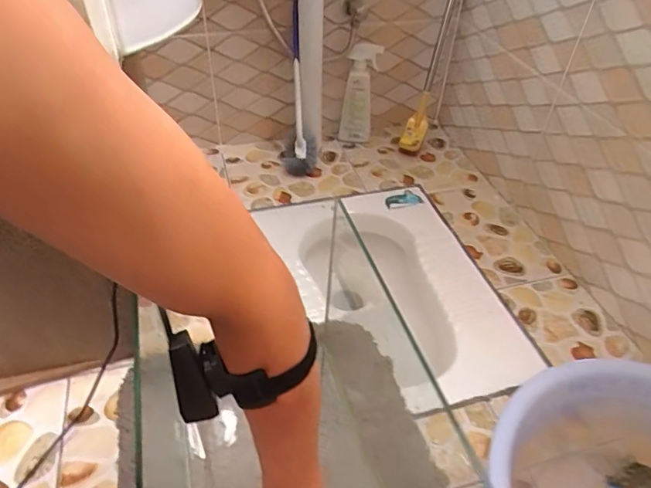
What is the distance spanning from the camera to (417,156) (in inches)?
47.91

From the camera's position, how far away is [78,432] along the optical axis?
662 mm

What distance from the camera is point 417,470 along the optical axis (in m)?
0.636

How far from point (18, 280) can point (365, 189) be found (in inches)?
28.35

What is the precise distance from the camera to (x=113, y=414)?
2.234ft

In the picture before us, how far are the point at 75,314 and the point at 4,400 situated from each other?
0.634 ft

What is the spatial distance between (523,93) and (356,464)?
78.5cm

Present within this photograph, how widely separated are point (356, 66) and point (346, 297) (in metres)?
0.548

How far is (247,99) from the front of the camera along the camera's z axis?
1152 millimetres

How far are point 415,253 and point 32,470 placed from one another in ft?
2.392

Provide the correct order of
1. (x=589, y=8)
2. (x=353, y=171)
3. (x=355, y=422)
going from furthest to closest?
(x=353, y=171) > (x=589, y=8) > (x=355, y=422)

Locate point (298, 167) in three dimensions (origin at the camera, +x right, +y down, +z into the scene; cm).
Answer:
(-6.5, -18.3, 113.5)

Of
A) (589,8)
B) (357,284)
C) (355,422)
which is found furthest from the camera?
(357,284)

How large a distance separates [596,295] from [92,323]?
0.849 m

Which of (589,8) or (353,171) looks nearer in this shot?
(589,8)

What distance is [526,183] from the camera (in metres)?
1.018

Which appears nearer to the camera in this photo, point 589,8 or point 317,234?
point 589,8

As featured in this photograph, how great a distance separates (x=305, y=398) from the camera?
38.5 centimetres

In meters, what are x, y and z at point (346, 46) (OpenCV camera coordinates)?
(0.051, -0.474, 1.144)

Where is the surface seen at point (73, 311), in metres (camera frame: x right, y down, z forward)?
(-0.336, 0.090, 0.635)

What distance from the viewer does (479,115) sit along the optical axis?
3.785 feet

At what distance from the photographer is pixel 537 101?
945mm

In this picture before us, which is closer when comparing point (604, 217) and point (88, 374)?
point (88, 374)
